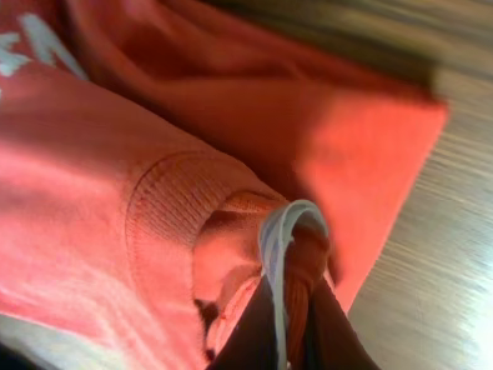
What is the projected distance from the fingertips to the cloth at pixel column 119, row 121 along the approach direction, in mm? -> 43
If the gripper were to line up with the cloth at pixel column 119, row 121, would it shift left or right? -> left
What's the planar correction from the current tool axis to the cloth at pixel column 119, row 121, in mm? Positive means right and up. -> -53, 26
